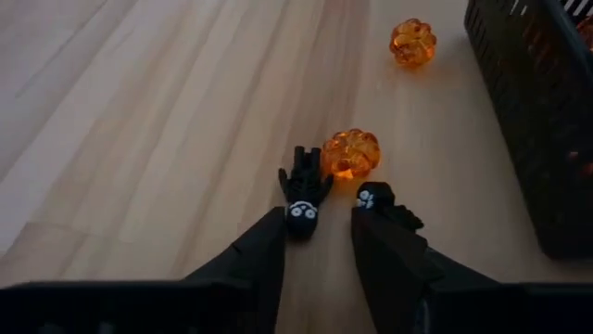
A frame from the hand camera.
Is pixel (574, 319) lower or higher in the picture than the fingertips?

lower

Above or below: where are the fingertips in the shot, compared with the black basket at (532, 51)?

below

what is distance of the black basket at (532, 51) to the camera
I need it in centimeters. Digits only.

10.7

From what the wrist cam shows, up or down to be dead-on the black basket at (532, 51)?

up

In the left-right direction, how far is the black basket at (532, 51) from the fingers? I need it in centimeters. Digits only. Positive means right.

7.4

